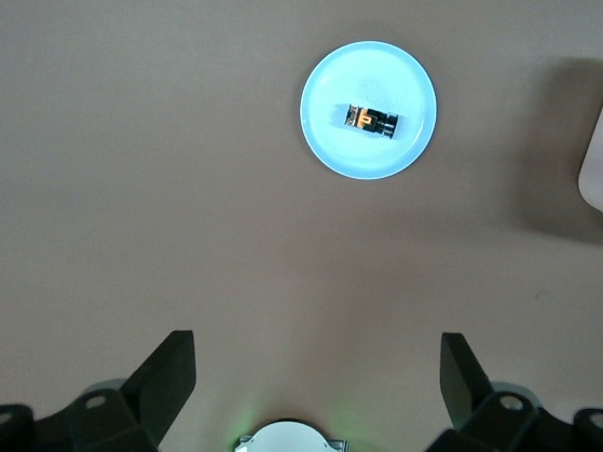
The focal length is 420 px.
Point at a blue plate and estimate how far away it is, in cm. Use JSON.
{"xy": [373, 74], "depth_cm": 56.8}
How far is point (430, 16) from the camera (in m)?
0.556
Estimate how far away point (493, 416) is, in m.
0.099
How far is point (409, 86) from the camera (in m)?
0.571
